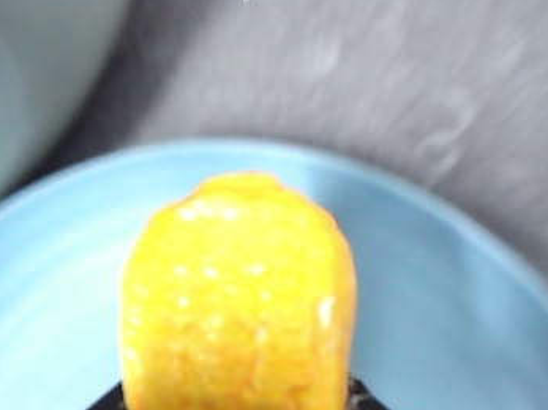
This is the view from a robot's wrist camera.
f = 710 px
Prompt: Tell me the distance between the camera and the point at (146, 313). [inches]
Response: I'd say 4 in.

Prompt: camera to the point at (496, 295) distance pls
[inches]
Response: Somewhere near 6 in.

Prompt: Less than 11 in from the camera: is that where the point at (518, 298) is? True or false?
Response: true

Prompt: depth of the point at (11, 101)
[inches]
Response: It's about 7 in away.

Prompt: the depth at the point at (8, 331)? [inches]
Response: I'd say 8 in.

